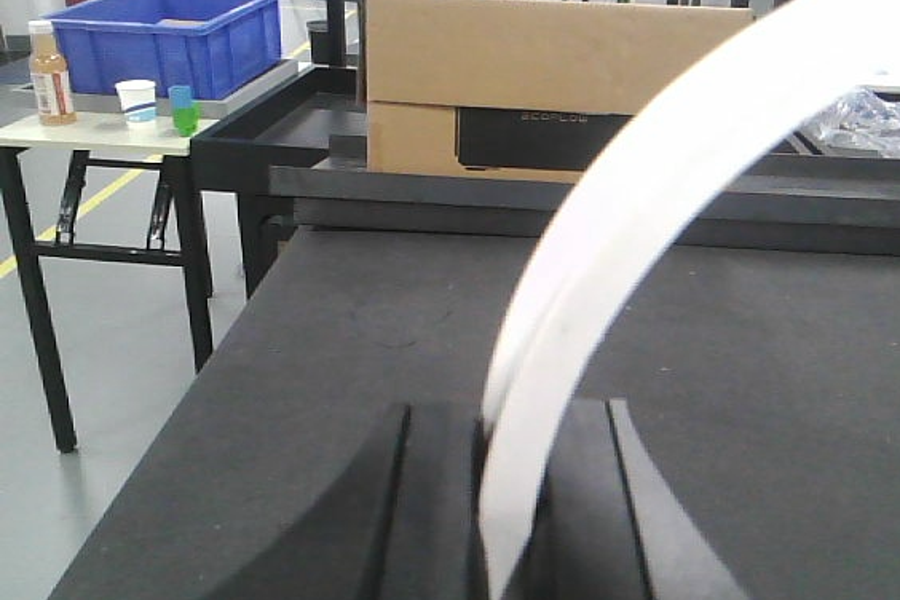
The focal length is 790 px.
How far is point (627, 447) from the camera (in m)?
0.094
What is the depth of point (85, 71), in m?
1.541
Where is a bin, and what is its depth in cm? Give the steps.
Position in the image: (160, 35)
Endpoints: (57, 34), (280, 45)
Apparent size = sqrt((280 - 57)**2 + (45 - 34)**2) = 223 px
Physical size ~ 46.3 cm
Depth = focal length * physical size / apparent size = 790 * 46.3 / 223 = 164.0 cm
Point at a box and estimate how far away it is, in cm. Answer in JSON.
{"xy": [544, 82], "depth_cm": 95.0}
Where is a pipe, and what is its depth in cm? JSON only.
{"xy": [672, 187], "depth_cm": 8.3}
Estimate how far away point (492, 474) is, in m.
0.086
